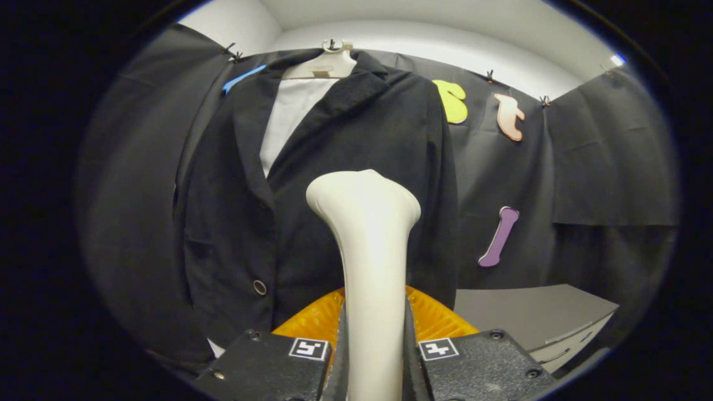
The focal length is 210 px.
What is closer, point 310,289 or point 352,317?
point 352,317

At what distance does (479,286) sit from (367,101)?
87.6 centimetres

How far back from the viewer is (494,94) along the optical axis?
0.671 m

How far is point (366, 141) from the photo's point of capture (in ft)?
0.799

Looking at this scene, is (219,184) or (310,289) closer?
(310,289)

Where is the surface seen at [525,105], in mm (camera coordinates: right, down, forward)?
(818, -569, 643)

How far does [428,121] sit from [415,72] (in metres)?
0.708

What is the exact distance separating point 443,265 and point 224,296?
12.63 inches

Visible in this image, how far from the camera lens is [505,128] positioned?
650mm

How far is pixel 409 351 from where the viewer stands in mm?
60

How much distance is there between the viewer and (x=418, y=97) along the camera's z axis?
26.5 centimetres

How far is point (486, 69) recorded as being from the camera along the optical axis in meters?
0.691

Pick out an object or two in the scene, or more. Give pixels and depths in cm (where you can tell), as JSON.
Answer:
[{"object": "grey cabinet", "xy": [533, 320]}, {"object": "white shirt", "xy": [288, 116], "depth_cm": 26.2}, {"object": "round button", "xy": [259, 288], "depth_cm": 21.6}, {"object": "garment steamer", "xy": [367, 279], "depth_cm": 10.8}, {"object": "pale hanger", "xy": [323, 66]}, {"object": "jacket", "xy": [297, 228], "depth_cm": 22.8}]

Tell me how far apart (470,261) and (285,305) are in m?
0.718

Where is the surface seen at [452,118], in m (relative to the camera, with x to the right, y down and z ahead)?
(0.368, -0.377, 0.686)

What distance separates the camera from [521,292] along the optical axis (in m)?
0.346

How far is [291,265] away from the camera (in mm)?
220

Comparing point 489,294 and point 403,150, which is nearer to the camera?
point 403,150
